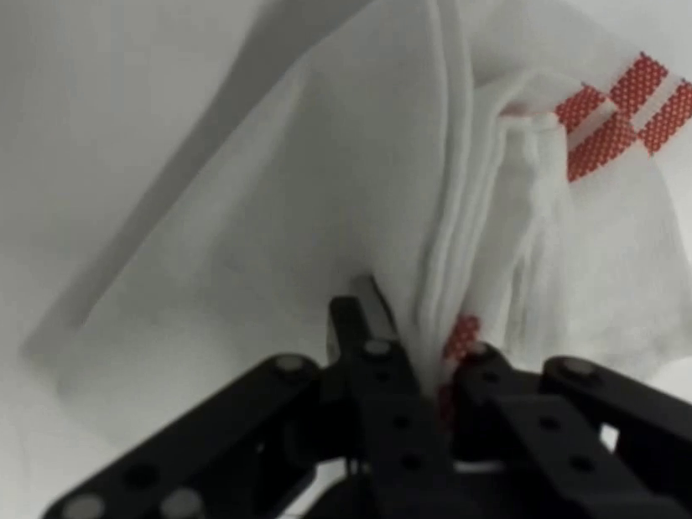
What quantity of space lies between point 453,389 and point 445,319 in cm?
2.4

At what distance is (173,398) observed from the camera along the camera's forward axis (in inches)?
7.85

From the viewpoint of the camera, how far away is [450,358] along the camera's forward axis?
134 mm

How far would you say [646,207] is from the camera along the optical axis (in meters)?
0.191

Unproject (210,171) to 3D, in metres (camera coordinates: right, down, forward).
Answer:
(-0.037, -0.024, 0.167)

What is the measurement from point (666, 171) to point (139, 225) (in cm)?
15.8

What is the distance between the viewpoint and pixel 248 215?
0.176 m

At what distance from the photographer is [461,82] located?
15.2 centimetres

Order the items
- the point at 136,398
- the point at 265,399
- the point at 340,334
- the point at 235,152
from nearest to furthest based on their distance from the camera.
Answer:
the point at 265,399 < the point at 340,334 < the point at 235,152 < the point at 136,398

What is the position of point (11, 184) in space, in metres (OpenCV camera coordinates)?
(-0.088, -0.020, 0.153)

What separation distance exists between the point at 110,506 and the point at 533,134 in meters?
0.134

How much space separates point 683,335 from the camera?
21.3 cm

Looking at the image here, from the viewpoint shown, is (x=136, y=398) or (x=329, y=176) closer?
(x=329, y=176)

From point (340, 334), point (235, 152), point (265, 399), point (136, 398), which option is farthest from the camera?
point (136, 398)

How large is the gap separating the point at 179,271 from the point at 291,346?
0.137 ft

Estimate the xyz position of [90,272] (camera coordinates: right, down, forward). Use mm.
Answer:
(-75, 4, 174)

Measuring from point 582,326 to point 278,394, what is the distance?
0.122 metres

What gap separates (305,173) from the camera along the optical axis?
0.561 ft

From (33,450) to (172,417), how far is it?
0.050 metres

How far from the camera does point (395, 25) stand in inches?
6.06

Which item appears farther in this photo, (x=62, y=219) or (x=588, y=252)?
(x=588, y=252)

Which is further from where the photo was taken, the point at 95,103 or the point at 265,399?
the point at 95,103

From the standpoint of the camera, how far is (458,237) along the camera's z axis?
0.497ft
